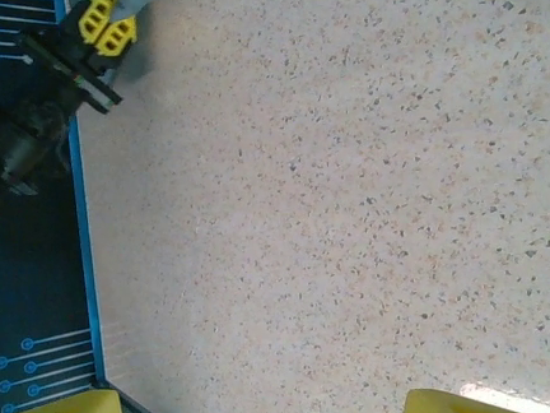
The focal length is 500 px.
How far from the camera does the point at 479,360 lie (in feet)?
0.840

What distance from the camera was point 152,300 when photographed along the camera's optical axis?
1.842ft

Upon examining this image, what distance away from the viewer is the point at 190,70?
17.76 inches

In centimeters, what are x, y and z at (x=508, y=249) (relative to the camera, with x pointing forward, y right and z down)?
(24.0, 11.1, 2.1)

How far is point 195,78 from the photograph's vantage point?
44.4 cm

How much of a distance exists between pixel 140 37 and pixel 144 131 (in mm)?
97

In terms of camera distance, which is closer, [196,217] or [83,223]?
[196,217]

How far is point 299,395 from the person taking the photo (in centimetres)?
37.1

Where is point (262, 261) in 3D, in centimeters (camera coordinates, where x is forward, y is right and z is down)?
(39.1, -1.0, 4.4)

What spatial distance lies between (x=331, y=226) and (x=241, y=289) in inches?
4.90

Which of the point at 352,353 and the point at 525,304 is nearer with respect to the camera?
the point at 525,304

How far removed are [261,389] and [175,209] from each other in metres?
0.195

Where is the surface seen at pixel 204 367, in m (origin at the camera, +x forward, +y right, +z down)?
(0.482, -0.070, 0.159)

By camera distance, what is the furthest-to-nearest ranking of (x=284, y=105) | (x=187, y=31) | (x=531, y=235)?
1. (x=187, y=31)
2. (x=284, y=105)
3. (x=531, y=235)

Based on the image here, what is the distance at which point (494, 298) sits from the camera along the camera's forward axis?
248 mm

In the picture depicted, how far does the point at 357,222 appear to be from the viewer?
313 mm

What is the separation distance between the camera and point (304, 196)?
347 mm

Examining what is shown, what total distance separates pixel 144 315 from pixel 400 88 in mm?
427

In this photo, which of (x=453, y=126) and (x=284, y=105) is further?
(x=284, y=105)

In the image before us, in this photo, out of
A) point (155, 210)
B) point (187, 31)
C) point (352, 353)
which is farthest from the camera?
point (155, 210)

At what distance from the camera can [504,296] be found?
24.4 cm

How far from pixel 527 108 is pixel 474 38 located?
44 mm

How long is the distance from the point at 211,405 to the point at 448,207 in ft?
1.076
